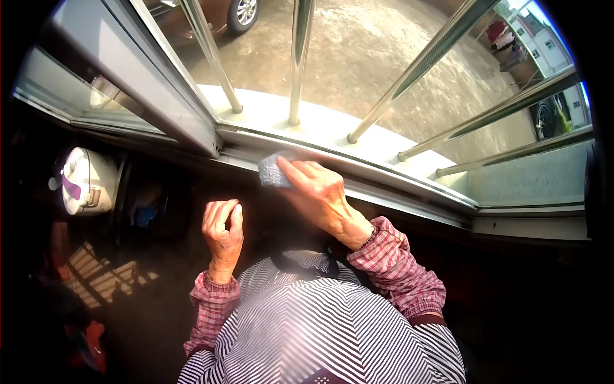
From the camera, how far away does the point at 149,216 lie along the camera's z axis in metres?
0.884

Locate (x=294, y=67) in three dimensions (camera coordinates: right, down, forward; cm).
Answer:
(-4.3, -107.6, 147.2)

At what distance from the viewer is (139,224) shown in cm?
86.8

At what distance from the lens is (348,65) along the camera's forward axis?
1.539 metres

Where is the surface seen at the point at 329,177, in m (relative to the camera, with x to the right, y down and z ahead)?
(0.045, -0.021, 0.286)

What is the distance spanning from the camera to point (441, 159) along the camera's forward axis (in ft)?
1.542

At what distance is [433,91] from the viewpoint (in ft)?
5.151

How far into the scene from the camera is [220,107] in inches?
17.10

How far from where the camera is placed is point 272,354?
0.163 m

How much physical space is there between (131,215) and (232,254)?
846mm

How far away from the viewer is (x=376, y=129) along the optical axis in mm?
468

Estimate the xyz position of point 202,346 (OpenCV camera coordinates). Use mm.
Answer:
(-160, 257, 221)

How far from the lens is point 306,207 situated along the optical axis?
300 millimetres
